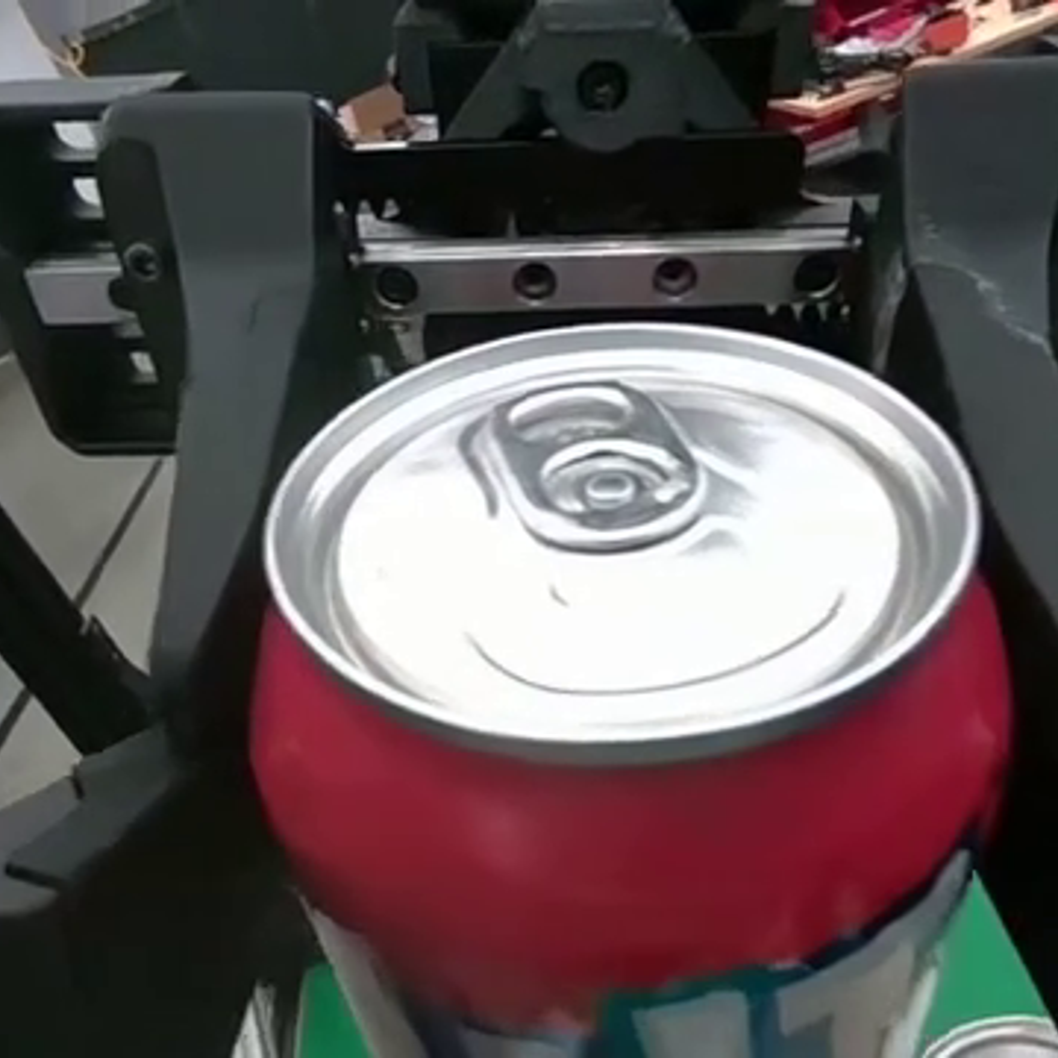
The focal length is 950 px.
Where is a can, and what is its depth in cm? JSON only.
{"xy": [633, 680], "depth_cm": 6.4}
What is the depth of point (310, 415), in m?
0.107
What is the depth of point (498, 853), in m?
0.065
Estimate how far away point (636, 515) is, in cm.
7.4
